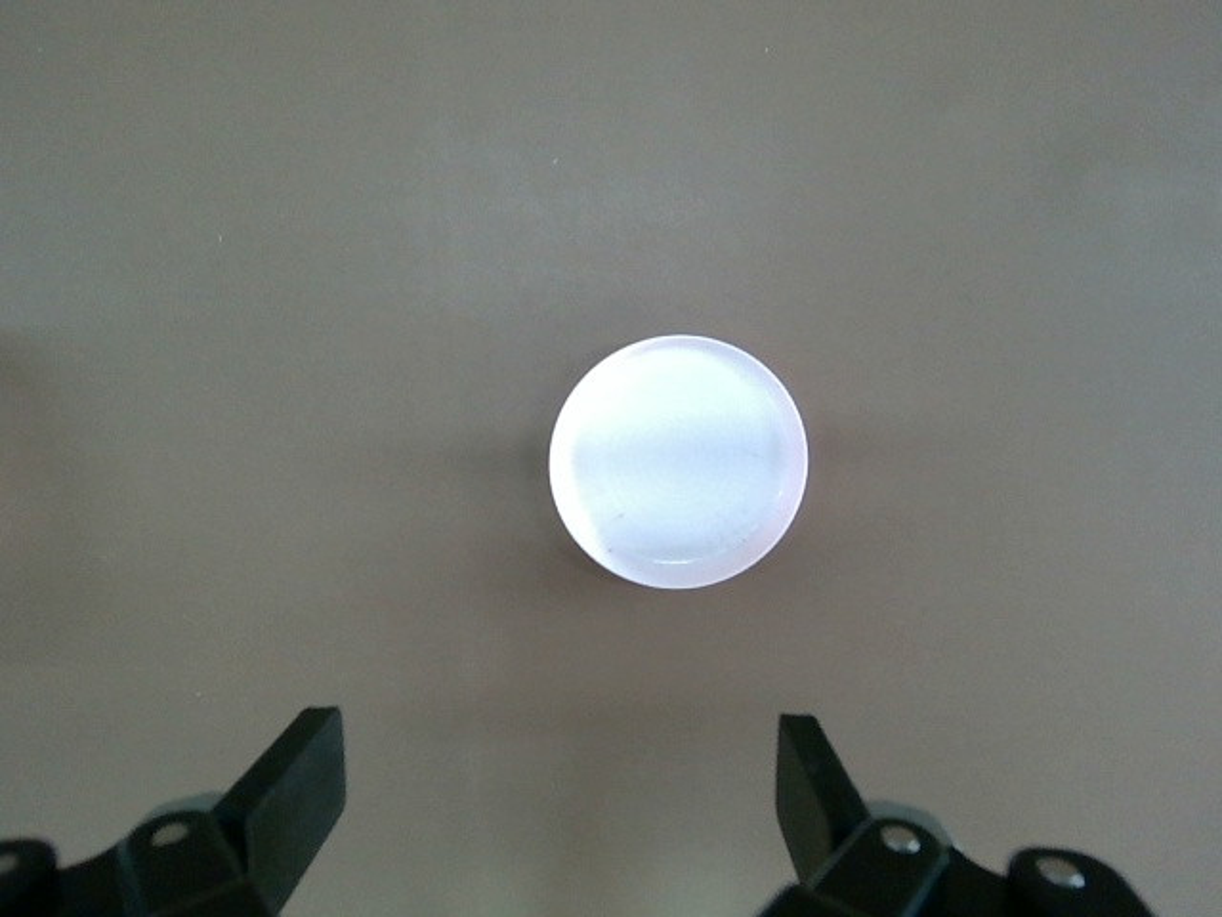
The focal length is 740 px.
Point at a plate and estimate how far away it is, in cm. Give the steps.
Position in the image: (676, 459)
Opposite edges: (550, 461), (806, 461)
Span in pixels = 806 − 550 = 256 px
True span ≈ 18.4 cm
Distance = focal length × true span ÷ span in pixels = 740 × 18.4 ÷ 256 = 53.2 cm
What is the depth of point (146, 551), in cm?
55.8
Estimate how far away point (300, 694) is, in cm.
58.0
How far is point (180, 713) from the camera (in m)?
0.58
